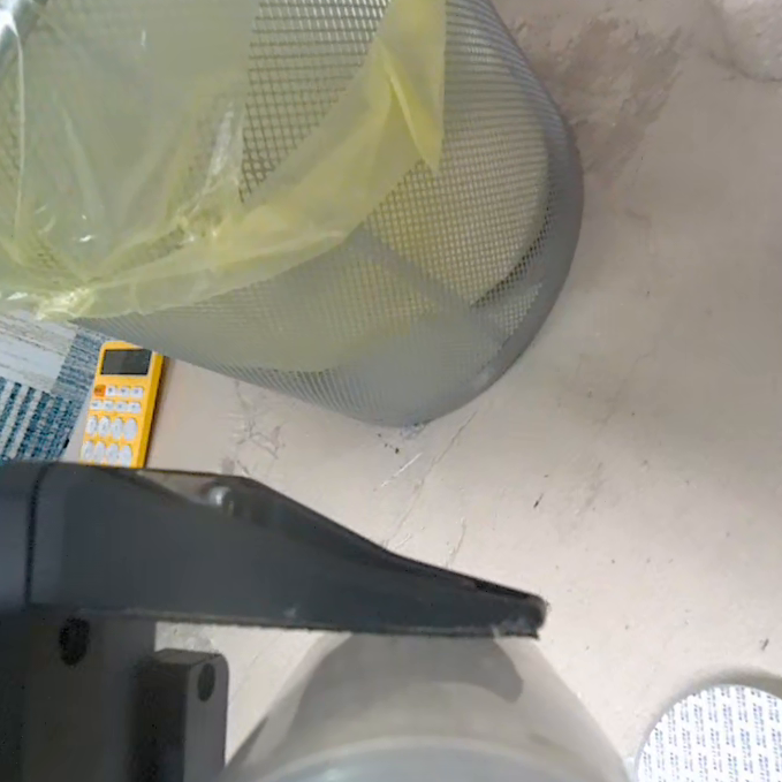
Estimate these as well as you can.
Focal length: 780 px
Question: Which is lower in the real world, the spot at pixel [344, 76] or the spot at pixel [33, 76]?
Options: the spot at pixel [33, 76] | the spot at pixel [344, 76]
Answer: the spot at pixel [344, 76]

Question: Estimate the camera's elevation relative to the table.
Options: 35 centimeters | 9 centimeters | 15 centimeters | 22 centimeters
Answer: 35 centimeters

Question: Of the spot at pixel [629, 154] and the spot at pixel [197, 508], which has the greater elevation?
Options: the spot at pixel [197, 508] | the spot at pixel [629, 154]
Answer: the spot at pixel [197, 508]

